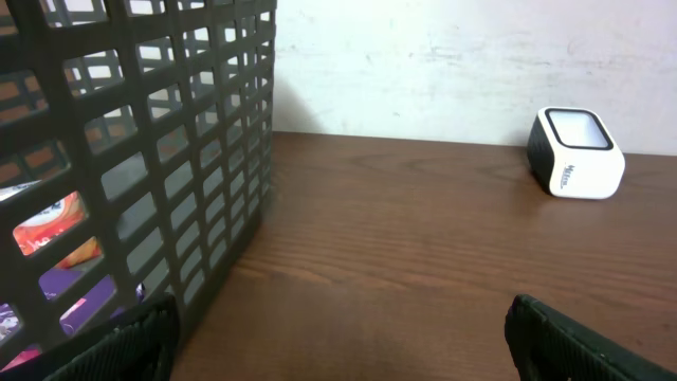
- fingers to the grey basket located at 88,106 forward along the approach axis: 54 mm.
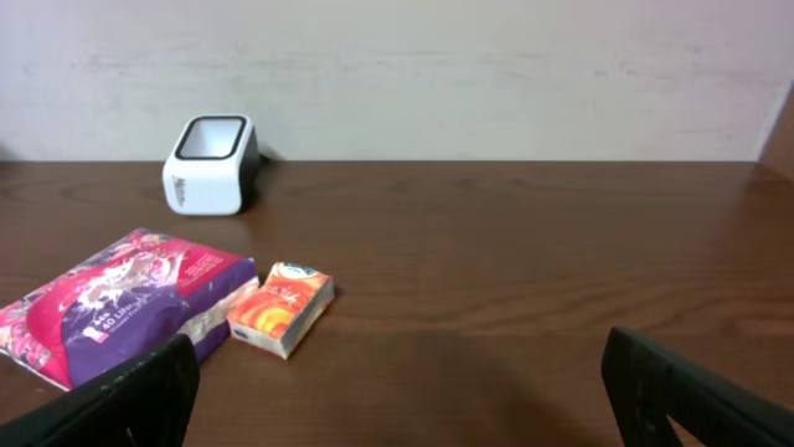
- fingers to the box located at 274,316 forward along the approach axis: 166 mm.
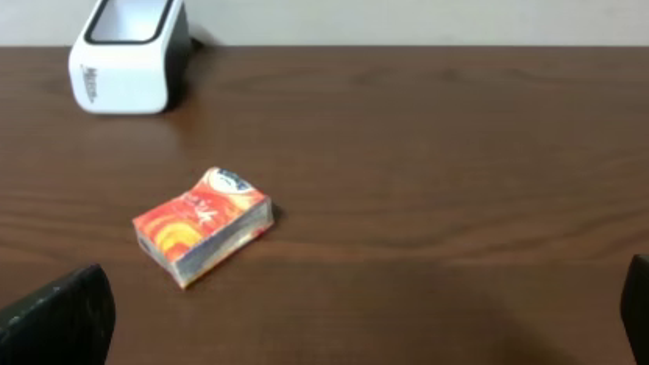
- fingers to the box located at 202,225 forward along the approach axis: 177 mm.
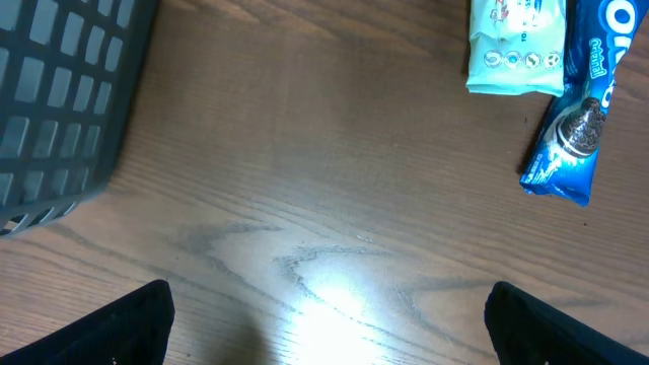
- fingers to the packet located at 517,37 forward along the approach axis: 212 mm.
